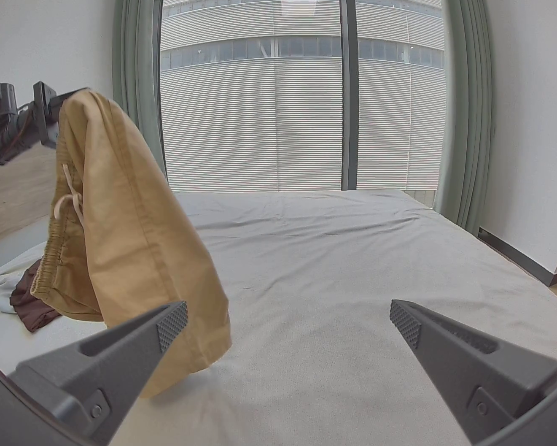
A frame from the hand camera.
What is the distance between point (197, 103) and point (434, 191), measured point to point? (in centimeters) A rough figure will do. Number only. 188
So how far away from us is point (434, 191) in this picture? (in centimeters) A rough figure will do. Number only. 140
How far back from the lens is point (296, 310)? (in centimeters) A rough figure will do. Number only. 49
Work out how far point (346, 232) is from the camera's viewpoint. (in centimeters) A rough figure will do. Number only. 84
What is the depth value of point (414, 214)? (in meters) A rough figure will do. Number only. 0.96
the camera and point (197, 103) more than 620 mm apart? yes
